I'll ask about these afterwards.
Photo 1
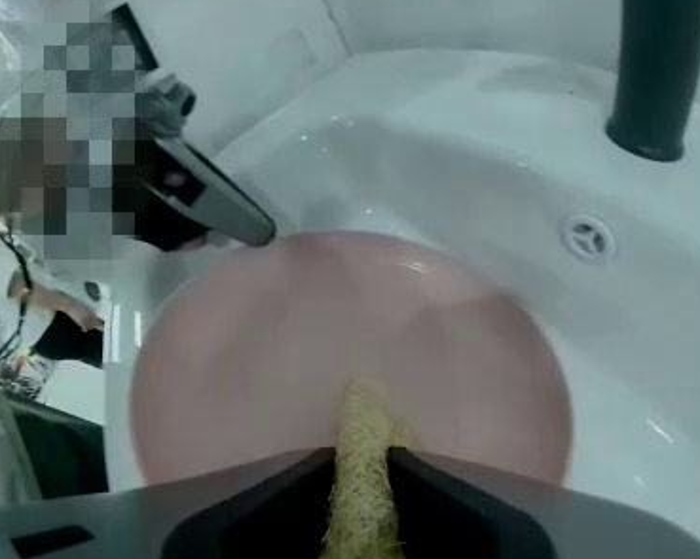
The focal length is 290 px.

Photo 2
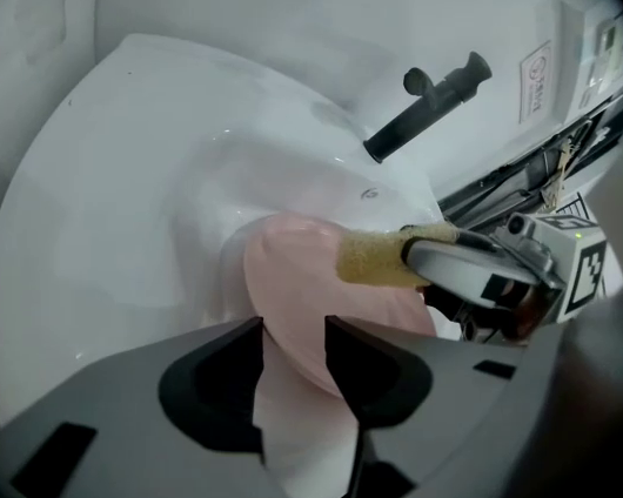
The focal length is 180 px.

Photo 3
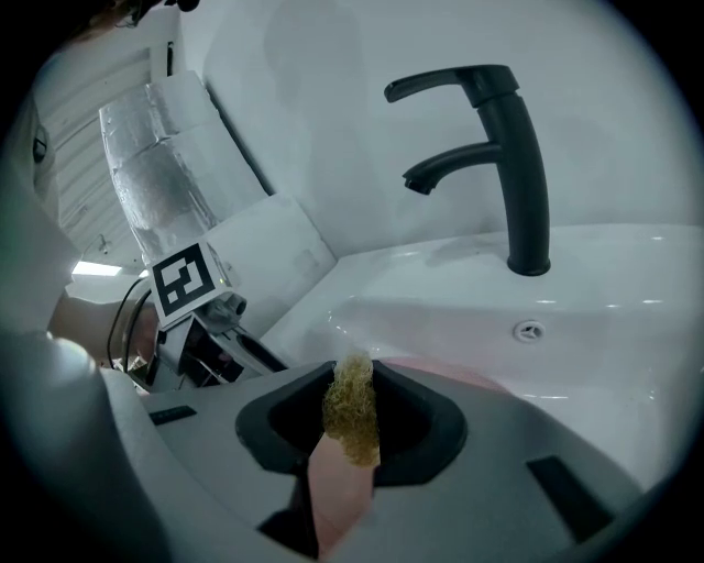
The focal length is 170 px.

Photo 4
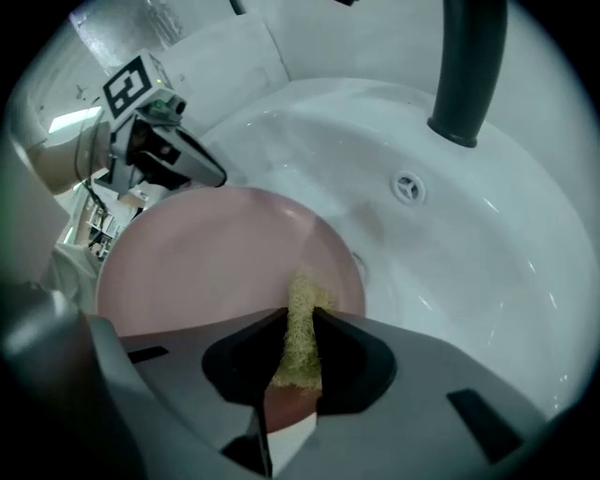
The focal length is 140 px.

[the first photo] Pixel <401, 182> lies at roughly 24.8 centimetres from the camera.
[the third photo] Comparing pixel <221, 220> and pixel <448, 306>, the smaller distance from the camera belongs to pixel <448, 306>.
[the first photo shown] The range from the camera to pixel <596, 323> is 13.2 centimetres.
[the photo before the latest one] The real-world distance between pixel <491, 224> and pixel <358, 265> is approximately 23.3 centimetres.
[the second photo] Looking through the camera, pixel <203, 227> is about 15.2 centimetres away.
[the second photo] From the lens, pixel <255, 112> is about 13.0 centimetres away.
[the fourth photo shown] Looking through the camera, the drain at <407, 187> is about 9.1 centimetres away.
